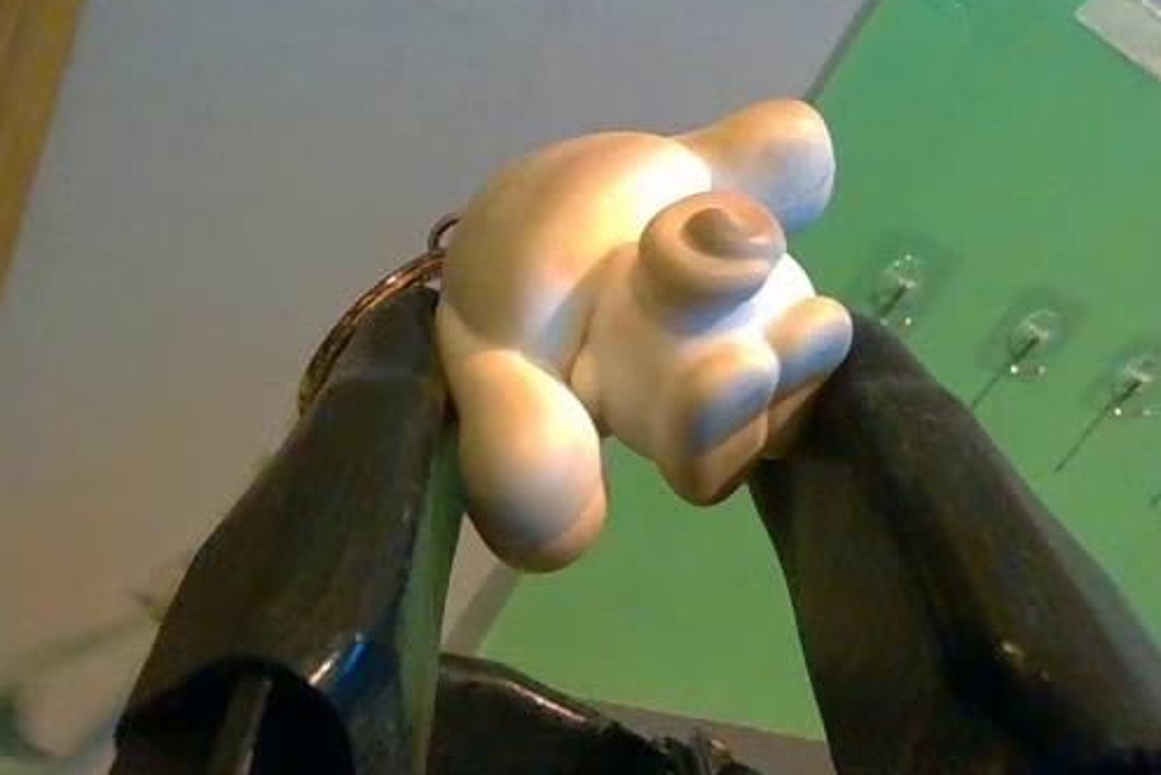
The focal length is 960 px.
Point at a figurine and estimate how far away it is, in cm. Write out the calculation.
Pixel: (630, 305)
Edge pixels: (445, 377), (835, 302)
Span in pixels = √((835 − 445)² + (377 − 302)²) = 397 px
True span ≈ 3.4 cm
Depth = focal length × true span ÷ span in pixels = 960 × 3.4 ÷ 397 = 8.2 cm
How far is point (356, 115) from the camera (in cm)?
39.7
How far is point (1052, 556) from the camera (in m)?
0.06
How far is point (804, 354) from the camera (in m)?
0.08
